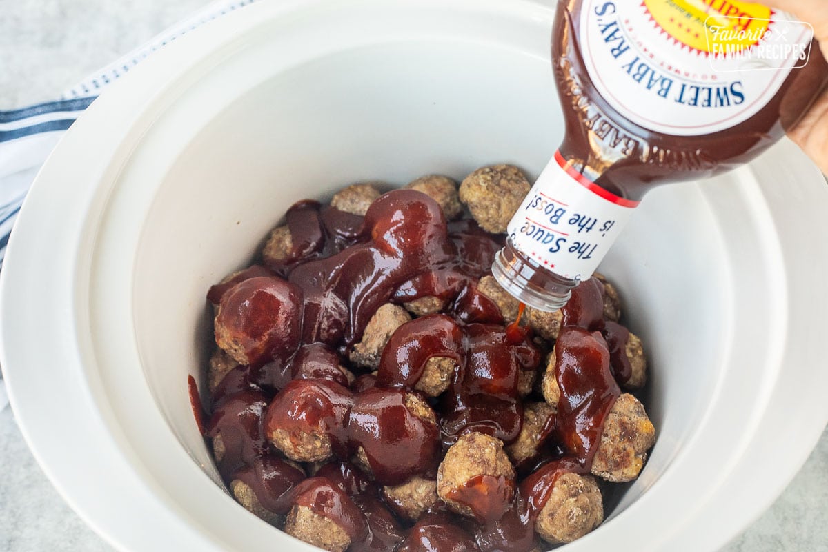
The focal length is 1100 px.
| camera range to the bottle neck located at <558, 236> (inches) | 15.9 |
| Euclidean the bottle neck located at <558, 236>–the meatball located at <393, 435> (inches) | 4.0 |
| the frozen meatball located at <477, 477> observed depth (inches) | 16.6 |
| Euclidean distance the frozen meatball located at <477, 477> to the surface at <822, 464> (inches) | 7.7 |
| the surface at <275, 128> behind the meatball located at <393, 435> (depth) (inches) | 2.6 |
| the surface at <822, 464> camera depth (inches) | 20.5 |
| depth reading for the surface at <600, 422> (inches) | 17.3 |
